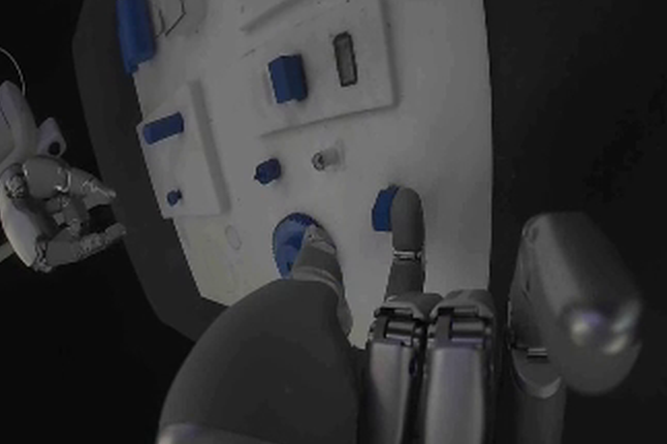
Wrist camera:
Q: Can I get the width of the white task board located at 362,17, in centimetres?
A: 5.3
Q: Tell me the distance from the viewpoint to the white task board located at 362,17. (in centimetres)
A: 12.9
